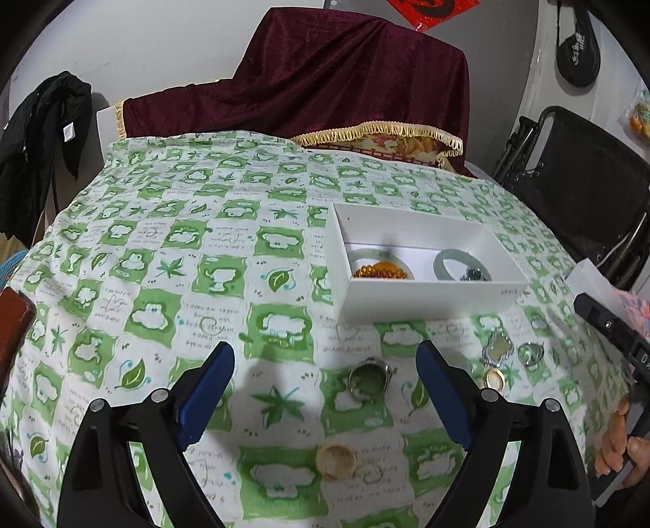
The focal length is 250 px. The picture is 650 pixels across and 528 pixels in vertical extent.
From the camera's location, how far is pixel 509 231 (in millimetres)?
341

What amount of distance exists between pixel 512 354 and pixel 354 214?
7.88 inches

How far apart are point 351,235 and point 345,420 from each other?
0.544 feet

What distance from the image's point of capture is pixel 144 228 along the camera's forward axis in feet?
0.70

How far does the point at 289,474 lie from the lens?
3.96 inches

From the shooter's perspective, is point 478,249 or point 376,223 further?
point 478,249

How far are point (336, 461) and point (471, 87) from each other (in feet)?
3.27

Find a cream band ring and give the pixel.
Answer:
(336,461)

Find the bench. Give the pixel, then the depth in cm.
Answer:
(134, 260), 18.0 cm

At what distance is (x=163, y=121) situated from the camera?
12.71 inches

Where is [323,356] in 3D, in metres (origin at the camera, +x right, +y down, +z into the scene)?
(-0.001, 0.052, 0.157)

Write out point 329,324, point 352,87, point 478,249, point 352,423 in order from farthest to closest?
1. point 352,87
2. point 478,249
3. point 329,324
4. point 352,423

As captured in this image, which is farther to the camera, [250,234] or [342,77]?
[342,77]

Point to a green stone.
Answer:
[369, 380]

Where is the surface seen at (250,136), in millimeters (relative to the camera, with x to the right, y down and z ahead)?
(-135, -252, 386)

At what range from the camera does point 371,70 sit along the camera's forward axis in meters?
0.33

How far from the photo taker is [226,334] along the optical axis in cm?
15.4

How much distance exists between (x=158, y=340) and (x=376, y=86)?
1.623 feet

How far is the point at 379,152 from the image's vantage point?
476mm

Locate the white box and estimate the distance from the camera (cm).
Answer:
(427,295), 16.6 cm

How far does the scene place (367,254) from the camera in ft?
0.75
